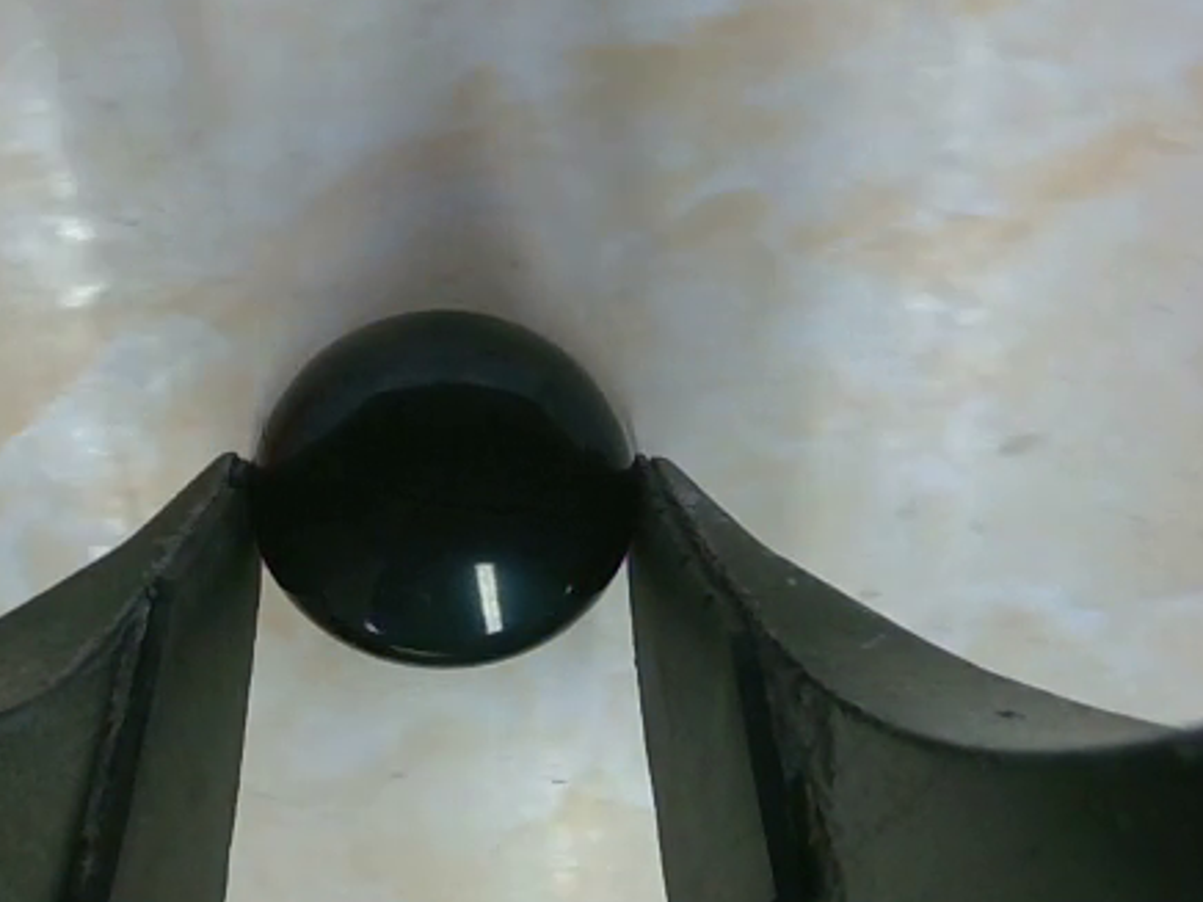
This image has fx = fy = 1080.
Q: How wide do my fingers need to spread to hold the glossy black round plastic disc at [445, 486]?
[A] 2.7cm [B] 4.8cm
A: B
Q: the depth at the glossy black round plastic disc at [445, 486]?
[A] 3.9cm [B] 2.2cm [C] 7.1cm [D] 13.0cm
A: D
